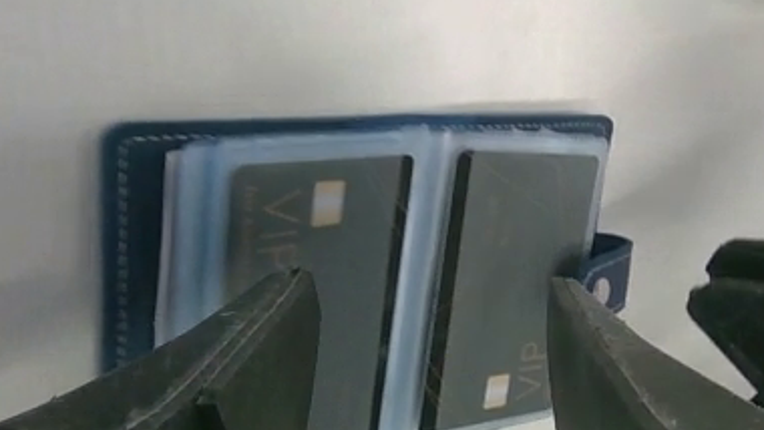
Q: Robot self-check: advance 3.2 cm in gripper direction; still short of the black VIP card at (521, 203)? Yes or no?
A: Yes
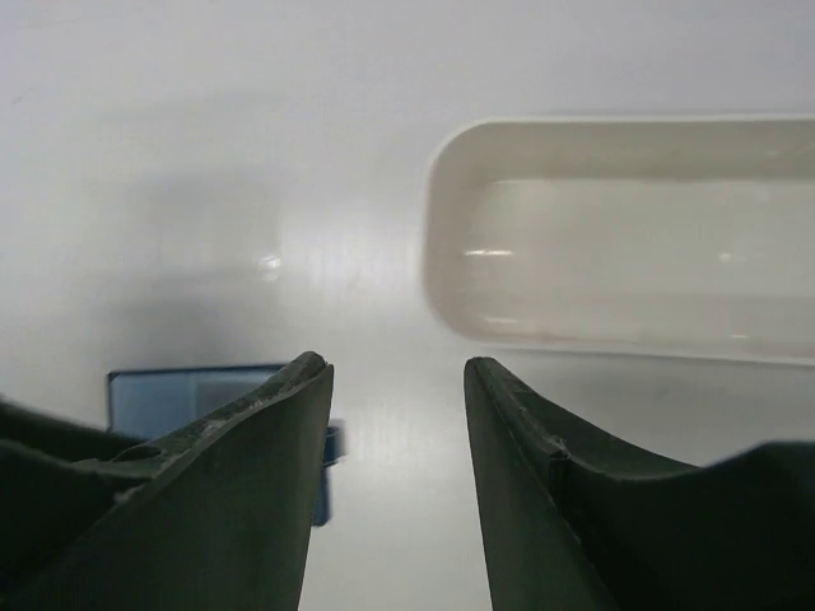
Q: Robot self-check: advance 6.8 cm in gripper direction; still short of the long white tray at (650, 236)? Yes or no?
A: Yes
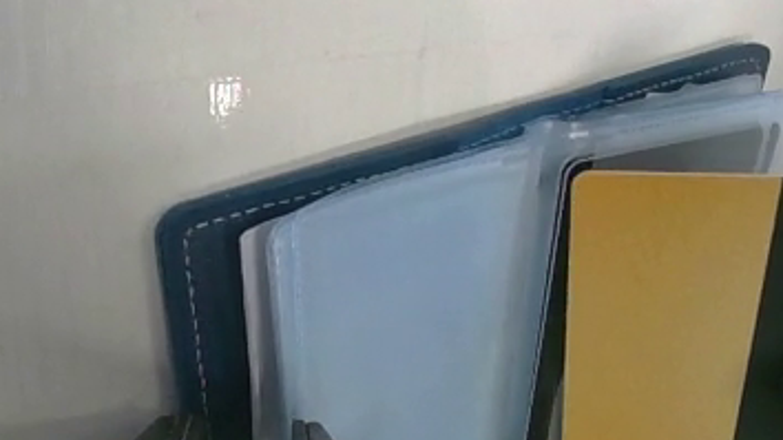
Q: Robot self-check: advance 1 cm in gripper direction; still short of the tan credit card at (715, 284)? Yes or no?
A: Yes
